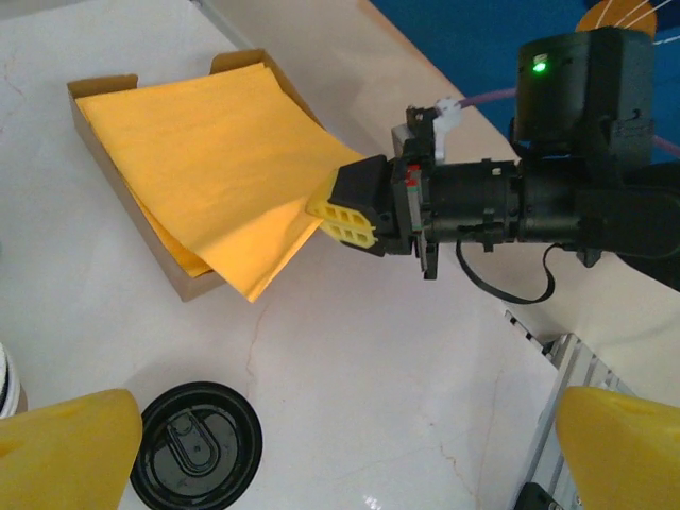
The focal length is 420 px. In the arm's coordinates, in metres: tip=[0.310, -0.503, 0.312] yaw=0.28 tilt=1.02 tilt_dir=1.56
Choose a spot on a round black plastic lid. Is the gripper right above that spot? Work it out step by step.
Round black plastic lid: at (198, 444)
Where the gripper would land: (198, 462)
Gap right in the image ≈ -0.002 m
Gap up in the image ≈ 0.012 m
Image right, in the arm's axes = (cos(yaw), sin(yaw)) = (cos(0.28), sin(0.28)) = (0.961, 0.276)
Image up, in the arm's axes = (-sin(yaw), cos(yaw)) = (-0.276, 0.961)
Move = gap right * image right + gap up * image up = -0.002 * (0.961, 0.276) + 0.012 * (-0.276, 0.961) = (-0.005, 0.011) m
Goal = tip + move = (0.310, -0.503) + (-0.005, 0.011) = (0.305, -0.492) m
Length of the move = sqrt((-0.005)^2 + 0.011^2) = 0.012 m
Lined up (within 0.02 m)? 0.012 < 0.02, so yes
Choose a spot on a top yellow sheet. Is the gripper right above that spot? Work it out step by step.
Top yellow sheet: at (213, 159)
Where the gripper would land: (198, 462)
Gap right in the image ≈ -0.027 m (as if seen from straight overhead; perspective puts the point's pixel right of the landing spot)
Gap up in the image ≈ 0.260 m
Image right, in the arm's axes = (cos(yaw), sin(yaw)) = (cos(0.28), sin(0.28)) = (0.961, 0.276)
Image up, in the arm's axes = (-sin(yaw), cos(yaw)) = (-0.276, 0.961)
Move = gap right * image right + gap up * image up = -0.027 * (0.961, 0.276) + 0.260 * (-0.276, 0.961) = (-0.098, 0.242) m
Goal = tip + move = (0.310, -0.503) + (-0.098, 0.242) = (0.212, -0.261) m
Length of the move = sqrt((-0.098)^2 + 0.242^2) = 0.261 m
Lined up (within 0.02 m)? 0.261 >= 0.02, so no
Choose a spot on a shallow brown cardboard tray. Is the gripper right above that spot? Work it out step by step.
Shallow brown cardboard tray: at (103, 83)
Where the gripper would land: (198, 462)
Gap right in the image ≈ -0.132 m
Gap up in the image ≈ 0.298 m
Image right, in the arm's axes = (cos(yaw), sin(yaw)) = (cos(0.28), sin(0.28)) = (0.961, 0.276)
Image up, in the arm's axes = (-sin(yaw), cos(yaw)) = (-0.276, 0.961)
Move = gap right * image right + gap up * image up = -0.132 * (0.961, 0.276) + 0.298 * (-0.276, 0.961) = (-0.209, 0.250) m
Goal = tip + move = (0.310, -0.503) + (-0.209, 0.250) = (0.101, -0.253) m
Length of the move = sqrt((-0.209)^2 + 0.250^2) = 0.326 m
Lined up (within 0.02 m)? 0.326 >= 0.02, so no
